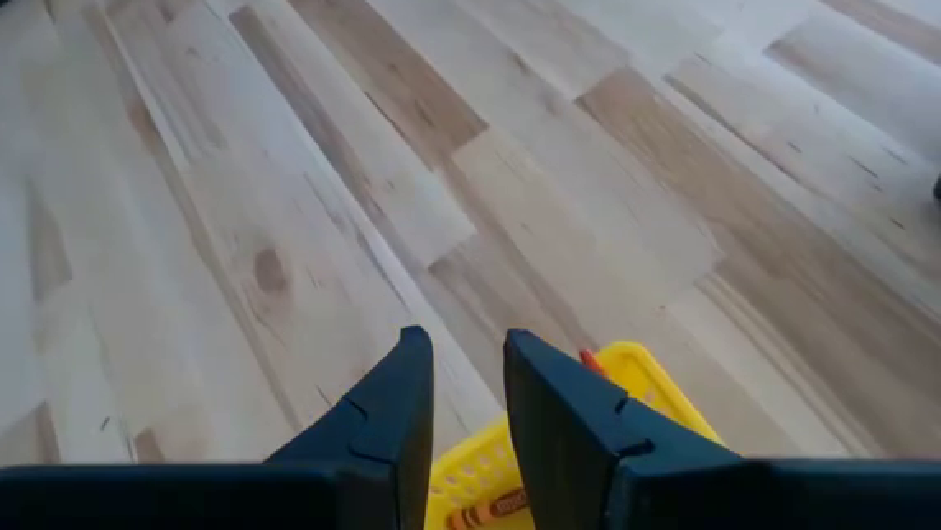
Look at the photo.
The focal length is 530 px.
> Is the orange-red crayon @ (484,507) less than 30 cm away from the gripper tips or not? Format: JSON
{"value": true}
